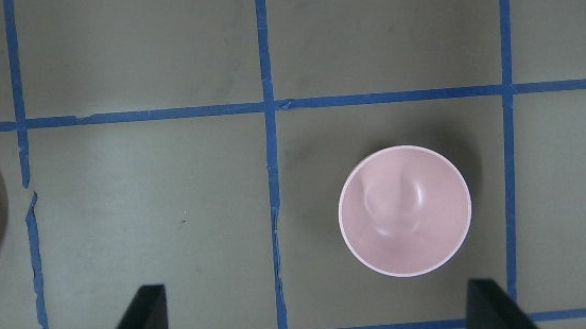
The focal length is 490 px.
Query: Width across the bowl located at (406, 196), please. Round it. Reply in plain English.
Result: Roughly 5 inches.
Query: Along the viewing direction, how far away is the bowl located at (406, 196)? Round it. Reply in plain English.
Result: Its depth is about 19 inches.
